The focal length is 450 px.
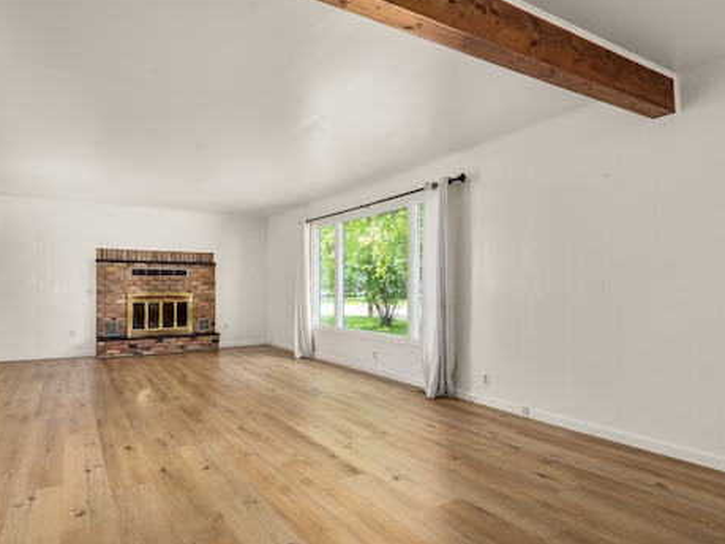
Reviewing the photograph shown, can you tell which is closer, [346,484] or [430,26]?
[430,26]

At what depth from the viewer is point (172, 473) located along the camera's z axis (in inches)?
104

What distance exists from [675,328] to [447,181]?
2.40 m

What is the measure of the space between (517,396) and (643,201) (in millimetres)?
1896

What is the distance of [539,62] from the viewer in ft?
7.82

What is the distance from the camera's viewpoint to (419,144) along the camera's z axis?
459 centimetres

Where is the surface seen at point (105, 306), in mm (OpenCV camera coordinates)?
(-4294, 570, 7255)

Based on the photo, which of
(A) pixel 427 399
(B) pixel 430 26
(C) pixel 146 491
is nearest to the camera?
(B) pixel 430 26

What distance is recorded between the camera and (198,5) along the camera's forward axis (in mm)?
2256

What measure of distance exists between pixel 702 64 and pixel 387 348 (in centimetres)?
400

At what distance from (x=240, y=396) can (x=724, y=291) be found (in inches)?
160

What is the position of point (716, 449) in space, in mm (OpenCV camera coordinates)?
(2211, 1122, 2952)

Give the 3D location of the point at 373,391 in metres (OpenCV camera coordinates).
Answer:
(0.11, 1.32, 4.96)

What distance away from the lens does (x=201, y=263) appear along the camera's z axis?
27.0 feet

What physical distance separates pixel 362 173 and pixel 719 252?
365 cm

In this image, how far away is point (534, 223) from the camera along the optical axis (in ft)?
13.4

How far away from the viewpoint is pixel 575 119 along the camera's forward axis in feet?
12.5

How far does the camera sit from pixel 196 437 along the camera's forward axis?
3.30 meters

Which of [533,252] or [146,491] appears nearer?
[146,491]

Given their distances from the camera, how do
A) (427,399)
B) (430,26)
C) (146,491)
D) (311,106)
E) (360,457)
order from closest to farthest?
1. (430,26)
2. (146,491)
3. (360,457)
4. (311,106)
5. (427,399)

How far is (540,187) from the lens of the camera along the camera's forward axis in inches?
159

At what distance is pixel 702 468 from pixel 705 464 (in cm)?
5

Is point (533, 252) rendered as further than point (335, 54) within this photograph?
Yes
